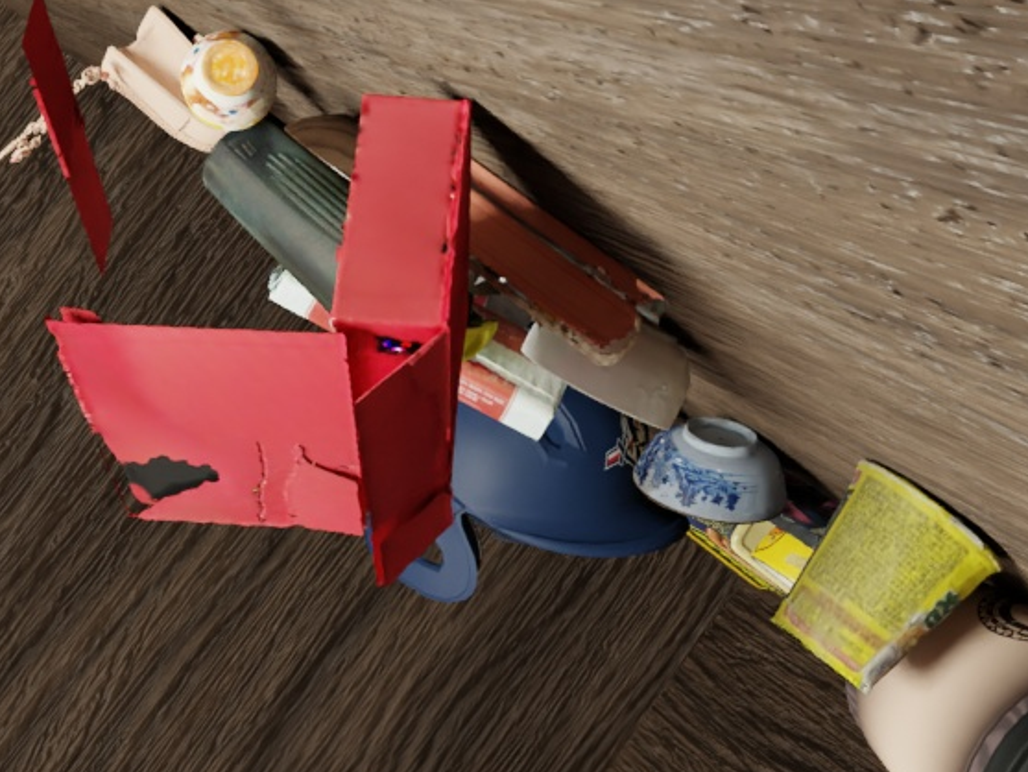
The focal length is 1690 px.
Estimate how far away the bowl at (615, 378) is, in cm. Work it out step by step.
Opposite edges: (530, 327), (685, 401)
Actual size ≈ 10.5 cm
Size in pixels = √((685 - 530)² + (401 - 327)²) = 172 px
Distance from the camera = focal length × actual size / size in pixels = 1690 × 10.5 / 172 = 103.2 cm
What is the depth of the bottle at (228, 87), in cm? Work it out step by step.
Opposite edges: (227, 30), (227, 132)
Actual size ≈ 6.6 cm
Size in pixels = 132 - 30 = 102 px
Distance from the camera = focal length × actual size / size in pixels = 1690 × 6.6 / 102 = 109.4 cm
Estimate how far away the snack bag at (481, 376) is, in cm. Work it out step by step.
Opposite edges: (276, 267), (554, 414)
Actual size ≈ 22.9 cm
Size in pixels = √((554 - 276)² + (414 - 267)²) = 314 px
Distance from the camera = focal length × actual size / size in pixels = 1690 × 22.9 / 314 = 123.3 cm
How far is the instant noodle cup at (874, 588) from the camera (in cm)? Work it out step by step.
Opposite edges: (940, 504), (816, 656)
Actual size ≈ 11.2 cm
Size in pixels = √((940 - 816)² + (656 - 504)²) = 196 px
Distance from the camera = focal length × actual size / size in pixels = 1690 × 11.2 / 196 = 96.6 cm
